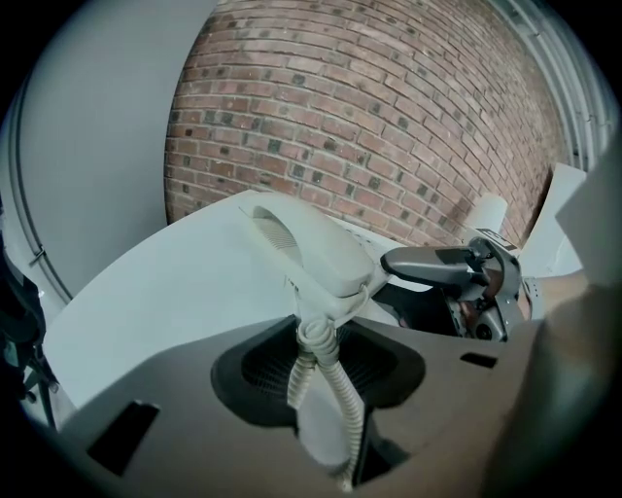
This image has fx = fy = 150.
Which has the lower depth value, the spot at (232, 118) or the spot at (440, 233)?
A: the spot at (232, 118) B: the spot at (440, 233)
A
distance camera the spot at (240, 319)
A: 97 mm B: 203 mm C: 140 mm
C
Report the depth value at the spot at (190, 185).
A: 469 mm B: 666 mm C: 946 mm D: 331 mm
A
I need to know if the spot at (320, 129) is closer than 170 mm to the camera.
A: No B: Yes
A
Range to the spot at (298, 154)?
A: 116 mm B: 222 mm C: 426 mm D: 818 mm
C
Tell me the distance from the viewpoint to the spot at (262, 174).
A: 233 mm B: 460 mm
B
